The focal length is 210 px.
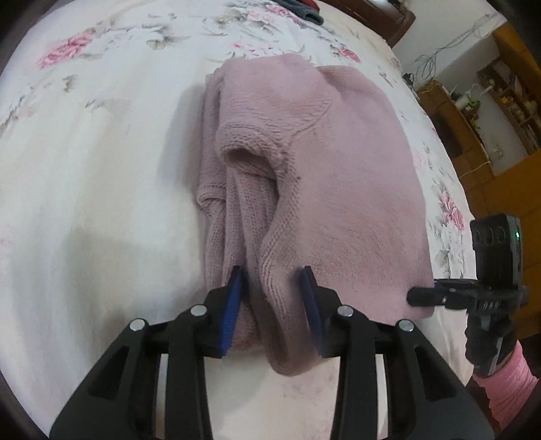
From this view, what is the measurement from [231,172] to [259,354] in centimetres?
11.0

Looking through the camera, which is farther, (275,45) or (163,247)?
(275,45)

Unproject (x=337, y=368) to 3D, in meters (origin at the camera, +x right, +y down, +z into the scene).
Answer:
(0.049, 0.109, 0.122)

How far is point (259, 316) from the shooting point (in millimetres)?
100

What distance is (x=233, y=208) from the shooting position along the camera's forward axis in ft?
0.389

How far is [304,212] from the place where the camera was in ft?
0.363

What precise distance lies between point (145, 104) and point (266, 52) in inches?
9.08

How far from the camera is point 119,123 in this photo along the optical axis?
10.5 centimetres

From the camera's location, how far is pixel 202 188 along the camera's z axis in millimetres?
124

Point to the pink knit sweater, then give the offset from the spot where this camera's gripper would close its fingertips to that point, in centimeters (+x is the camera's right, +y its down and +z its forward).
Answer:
(304, 162), offset (1.9, -6.9, -1.7)

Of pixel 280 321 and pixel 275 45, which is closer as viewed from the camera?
pixel 280 321

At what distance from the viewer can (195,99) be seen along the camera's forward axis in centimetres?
14.8

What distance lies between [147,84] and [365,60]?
73.5 centimetres

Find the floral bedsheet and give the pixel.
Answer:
[84, 135]

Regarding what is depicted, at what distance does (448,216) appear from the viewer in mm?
338

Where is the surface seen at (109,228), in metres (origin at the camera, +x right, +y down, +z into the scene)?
(-0.090, 0.003, 0.089)

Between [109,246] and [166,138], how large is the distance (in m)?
0.082

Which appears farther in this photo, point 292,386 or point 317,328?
point 292,386

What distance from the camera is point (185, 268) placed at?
4.22 inches
